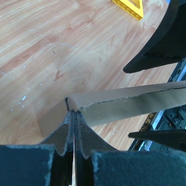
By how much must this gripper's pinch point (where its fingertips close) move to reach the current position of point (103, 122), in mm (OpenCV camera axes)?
(26, 11, 22)

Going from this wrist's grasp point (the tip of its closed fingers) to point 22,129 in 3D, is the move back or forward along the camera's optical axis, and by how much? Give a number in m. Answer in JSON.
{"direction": "forward", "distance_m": 0.098}

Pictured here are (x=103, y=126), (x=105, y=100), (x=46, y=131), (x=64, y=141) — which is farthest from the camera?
(x=103, y=126)

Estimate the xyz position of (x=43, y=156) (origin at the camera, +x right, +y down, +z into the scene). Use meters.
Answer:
(-0.010, 0.012, 0.032)

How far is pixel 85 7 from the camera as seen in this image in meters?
0.382

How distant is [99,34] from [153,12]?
0.251 meters

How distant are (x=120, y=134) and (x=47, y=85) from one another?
17.4cm

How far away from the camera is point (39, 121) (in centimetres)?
26.1

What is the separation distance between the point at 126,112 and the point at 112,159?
157mm

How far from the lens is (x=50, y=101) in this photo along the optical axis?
0.923ft

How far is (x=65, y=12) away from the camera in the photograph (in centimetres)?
34.8

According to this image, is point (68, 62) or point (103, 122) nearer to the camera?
point (103, 122)

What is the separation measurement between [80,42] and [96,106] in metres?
0.221

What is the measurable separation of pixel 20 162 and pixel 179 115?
18.99 inches

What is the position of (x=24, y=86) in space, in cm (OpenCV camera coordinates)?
(-11.2, -1.1, 26.4)

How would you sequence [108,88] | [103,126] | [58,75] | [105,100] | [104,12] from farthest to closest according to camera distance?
[104,12]
[108,88]
[103,126]
[58,75]
[105,100]

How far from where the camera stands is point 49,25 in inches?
12.60

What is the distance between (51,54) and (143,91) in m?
0.184

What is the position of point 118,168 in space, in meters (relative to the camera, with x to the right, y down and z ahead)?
(0.005, 0.014, 0.032)

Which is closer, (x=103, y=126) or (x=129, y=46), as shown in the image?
(x=103, y=126)

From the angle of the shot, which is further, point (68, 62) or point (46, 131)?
point (68, 62)

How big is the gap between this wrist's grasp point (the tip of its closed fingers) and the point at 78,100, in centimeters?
1.3

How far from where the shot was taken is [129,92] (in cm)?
19.1

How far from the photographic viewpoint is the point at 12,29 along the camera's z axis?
0.277m

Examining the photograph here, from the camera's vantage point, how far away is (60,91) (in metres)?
0.296

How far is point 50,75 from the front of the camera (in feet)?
0.963

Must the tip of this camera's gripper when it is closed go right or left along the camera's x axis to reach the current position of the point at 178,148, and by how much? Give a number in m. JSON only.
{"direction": "right", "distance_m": 0.088}
